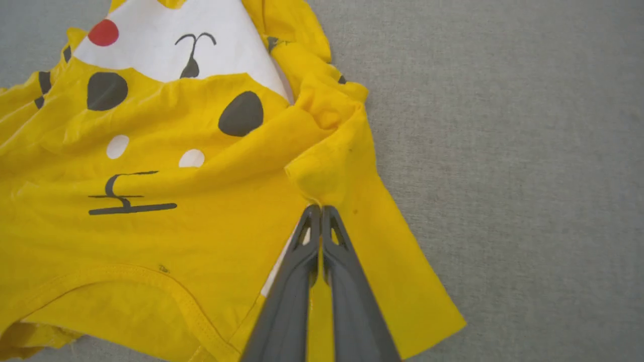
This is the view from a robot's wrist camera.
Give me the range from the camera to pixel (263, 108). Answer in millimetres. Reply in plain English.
The range from the camera to pixel (263, 108) is 146 millimetres.

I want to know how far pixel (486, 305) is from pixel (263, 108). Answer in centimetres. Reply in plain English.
The distance separating pixel (486, 305) and pixel (263, 108) is roughly 17.2 centimetres.

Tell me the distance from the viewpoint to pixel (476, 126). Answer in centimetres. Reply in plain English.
The range from the camera to pixel (476, 126) is 16.9 centimetres.

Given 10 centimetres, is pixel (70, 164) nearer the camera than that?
Nope.

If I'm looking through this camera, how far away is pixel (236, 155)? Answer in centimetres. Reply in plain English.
The distance between the lens and pixel (236, 155) is 13.8 centimetres.

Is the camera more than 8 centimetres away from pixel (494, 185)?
Yep.

